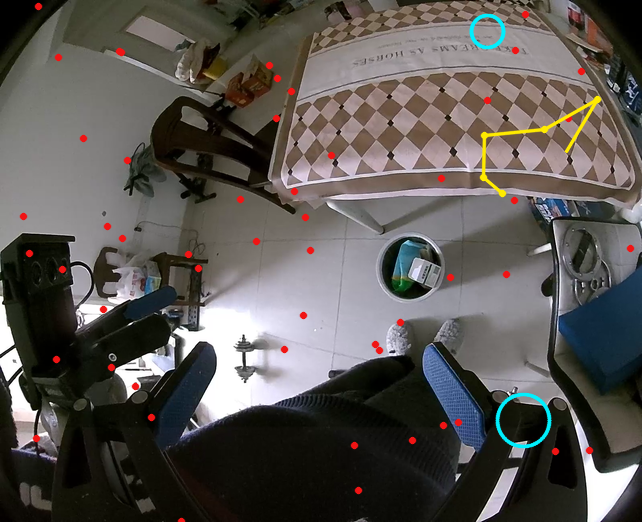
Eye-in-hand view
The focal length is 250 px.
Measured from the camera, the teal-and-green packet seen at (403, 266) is 861 millimeters away.
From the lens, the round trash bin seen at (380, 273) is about 899 millimeters away.
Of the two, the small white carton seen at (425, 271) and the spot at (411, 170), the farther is the small white carton seen at (425, 271).
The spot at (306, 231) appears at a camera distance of 1429 millimeters.
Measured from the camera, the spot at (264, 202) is 1648 millimeters away.
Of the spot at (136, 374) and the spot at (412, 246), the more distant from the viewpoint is the spot at (136, 374).
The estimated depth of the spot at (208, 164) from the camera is 2150 millimeters.
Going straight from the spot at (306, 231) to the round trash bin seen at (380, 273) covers 656 millimeters.
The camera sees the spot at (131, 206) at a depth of 1655 millimeters.
